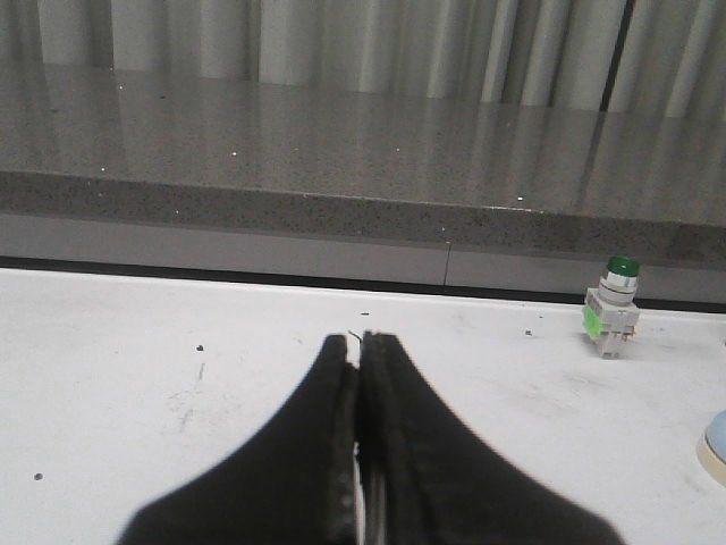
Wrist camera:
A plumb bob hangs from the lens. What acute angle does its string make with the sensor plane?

26°

